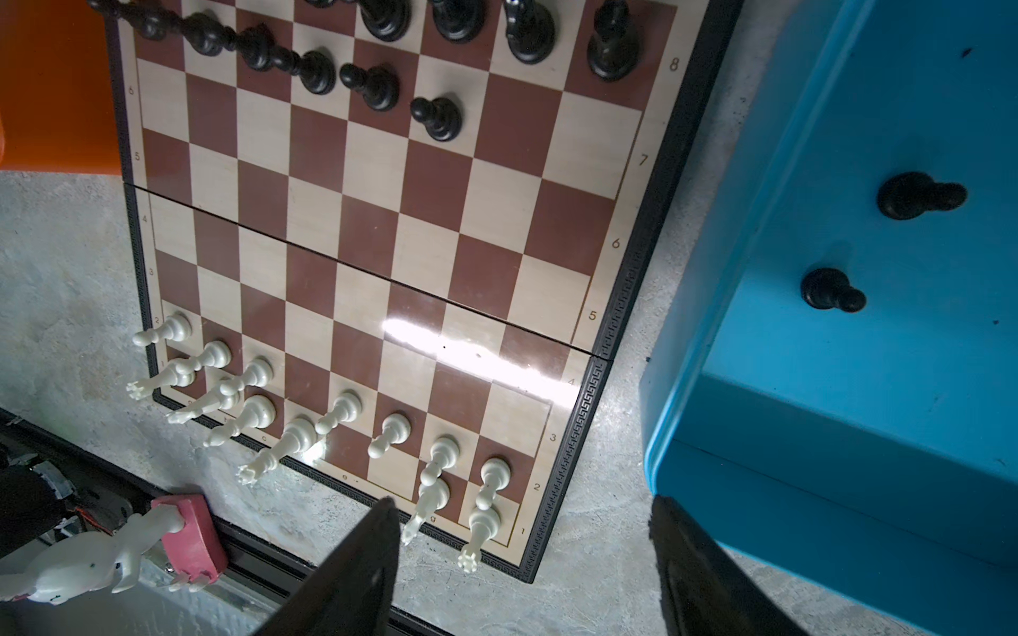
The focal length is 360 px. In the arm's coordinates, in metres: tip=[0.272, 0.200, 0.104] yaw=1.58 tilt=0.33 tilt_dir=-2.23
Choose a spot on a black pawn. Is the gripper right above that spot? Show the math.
Black pawn: pixel (910, 195)
Where the gripper would land: (563, 381)
Offset right in the picture ≈ 0.119 m
Offset up in the picture ≈ 0.078 m
Picture right, in the arm's axes = (cos(yaw), sin(yaw)) = (cos(1.58), sin(1.58)) = (-0.009, 1.000)
Picture up, in the arm's axes = (-sin(yaw), cos(yaw)) = (-1.000, -0.009)
Move = offset right × picture right + offset up × picture up = 0.119 × (-0.009, 1.000) + 0.078 × (-1.000, -0.009) = (-0.079, 0.118) m
Goal = tip + move = (0.272, 0.200) + (-0.079, 0.118) = (0.193, 0.318) m
Distance to move = √((-0.079)² + 0.118²) = 0.142 m
Lined up (within 0.02 m)? 0.142 ≥ 0.02, so no
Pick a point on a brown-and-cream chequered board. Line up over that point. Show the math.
Brown-and-cream chequered board: pixel (493, 219)
Where the gripper would land: (563, 381)
Offset right in the picture ≈ -0.032 m
Offset up in the picture ≈ 0.069 m
Picture right, in the arm's axes = (cos(yaw), sin(yaw)) = (cos(1.58), sin(1.58)) = (-0.009, 1.000)
Picture up, in the arm's axes = (-sin(yaw), cos(yaw)) = (-1.000, -0.009)
Move = offset right × picture right + offset up × picture up = -0.032 × (-0.009, 1.000) + 0.069 × (-1.000, -0.009) = (-0.069, -0.033) m
Goal = tip + move = (0.272, 0.200) + (-0.069, -0.033) = (0.203, 0.167) m
Distance to move = √((-0.069)² + (-0.033)²) = 0.076 m
Lined up before the move (within 0.02 m)? 0.076 ≥ 0.02, so no
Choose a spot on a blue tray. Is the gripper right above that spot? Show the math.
Blue tray: pixel (832, 427)
Where the gripper would land: (563, 381)
Offset right in the picture ≈ 0.119 m
Offset up in the picture ≈ -0.014 m
Picture right, in the arm's axes = (cos(yaw), sin(yaw)) = (cos(1.58), sin(1.58)) = (-0.009, 1.000)
Picture up, in the arm's axes = (-sin(yaw), cos(yaw)) = (-1.000, -0.009)
Move = offset right × picture right + offset up × picture up = 0.119 × (-0.009, 1.000) + (-0.014) × (-1.000, -0.009) = (0.013, 0.119) m
Goal = tip + move = (0.272, 0.200) + (0.013, 0.119) = (0.285, 0.319) m
Distance to move = √(0.013² + 0.119²) = 0.120 m
Lined up (within 0.02 m)? 0.120 ≥ 0.02, so no
